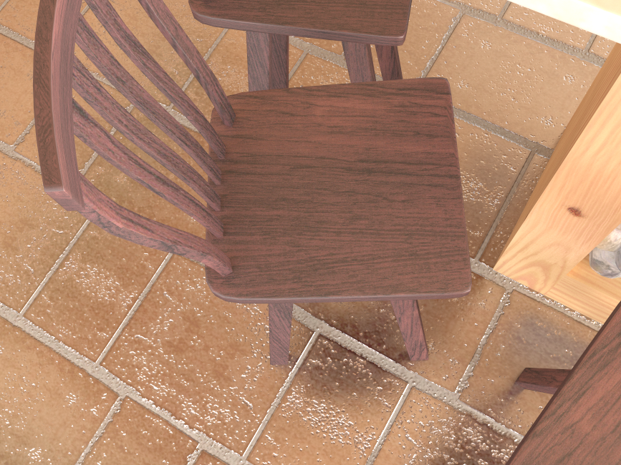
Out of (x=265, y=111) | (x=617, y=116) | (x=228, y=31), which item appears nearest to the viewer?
(x=617, y=116)

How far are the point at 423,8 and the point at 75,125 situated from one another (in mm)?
1782

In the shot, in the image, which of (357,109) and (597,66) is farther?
(597,66)

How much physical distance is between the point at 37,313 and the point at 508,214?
1.46m

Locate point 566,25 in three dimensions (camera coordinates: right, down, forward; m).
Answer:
(0.85, -0.69, 2.13)

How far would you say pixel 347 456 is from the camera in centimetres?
172

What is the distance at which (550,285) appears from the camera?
1.75m

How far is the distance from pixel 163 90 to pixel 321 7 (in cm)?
43

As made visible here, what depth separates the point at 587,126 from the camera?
108cm

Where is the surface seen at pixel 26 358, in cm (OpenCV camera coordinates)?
(-85, 38, 189)

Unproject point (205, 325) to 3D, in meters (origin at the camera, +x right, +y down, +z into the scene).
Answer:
(-0.31, 0.28, 1.88)

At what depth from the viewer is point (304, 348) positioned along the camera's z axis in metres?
1.83

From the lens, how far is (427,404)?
175cm

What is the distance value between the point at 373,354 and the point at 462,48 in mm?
1067

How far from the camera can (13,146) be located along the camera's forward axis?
2144mm

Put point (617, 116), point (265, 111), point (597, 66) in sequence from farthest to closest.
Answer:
point (597, 66)
point (265, 111)
point (617, 116)

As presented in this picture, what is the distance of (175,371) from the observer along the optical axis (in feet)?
6.02

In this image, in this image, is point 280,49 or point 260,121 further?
point 280,49

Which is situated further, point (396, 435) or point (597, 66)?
point (597, 66)

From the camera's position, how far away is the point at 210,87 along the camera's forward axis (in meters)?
1.02

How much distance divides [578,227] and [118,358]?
4.26ft

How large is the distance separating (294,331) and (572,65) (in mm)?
1243

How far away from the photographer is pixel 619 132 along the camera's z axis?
1048mm
